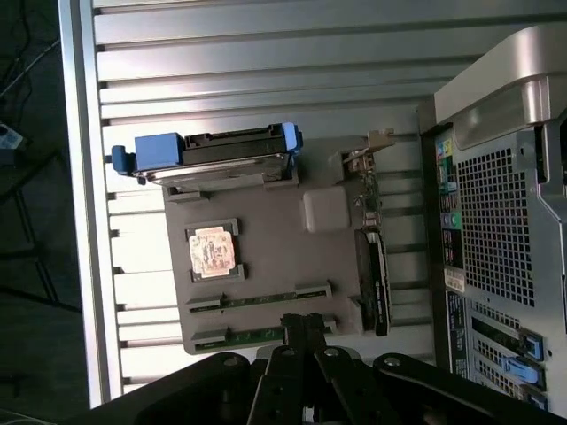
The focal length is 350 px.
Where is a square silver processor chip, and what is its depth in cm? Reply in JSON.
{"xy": [211, 248], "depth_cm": 35.0}
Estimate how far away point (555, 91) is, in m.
0.21
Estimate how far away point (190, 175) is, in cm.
22.8
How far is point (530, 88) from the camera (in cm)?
21.5
